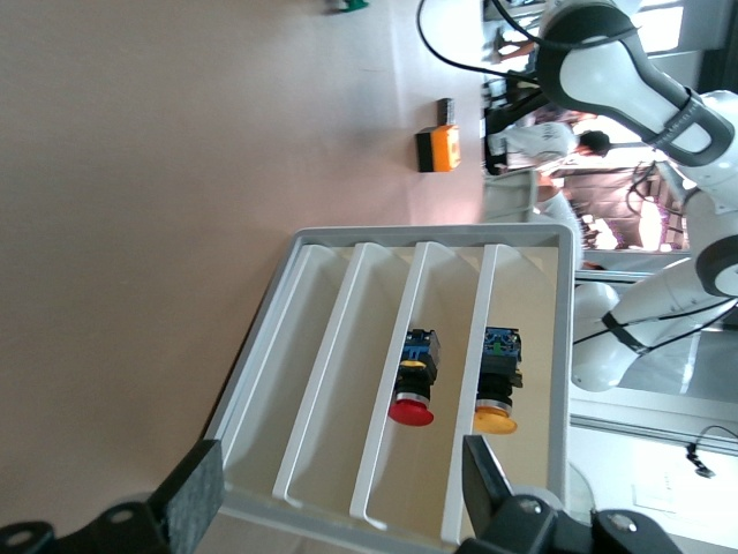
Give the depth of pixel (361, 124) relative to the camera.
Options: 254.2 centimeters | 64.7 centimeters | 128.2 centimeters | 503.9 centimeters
64.7 centimeters
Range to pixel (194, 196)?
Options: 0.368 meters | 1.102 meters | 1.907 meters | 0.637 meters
0.368 meters
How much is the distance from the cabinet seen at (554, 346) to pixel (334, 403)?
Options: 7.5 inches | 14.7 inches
7.5 inches
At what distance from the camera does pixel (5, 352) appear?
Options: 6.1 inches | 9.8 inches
9.8 inches
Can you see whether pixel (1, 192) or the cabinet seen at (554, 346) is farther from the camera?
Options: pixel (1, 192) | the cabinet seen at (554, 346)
the cabinet seen at (554, 346)
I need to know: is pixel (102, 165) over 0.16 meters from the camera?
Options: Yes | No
Yes
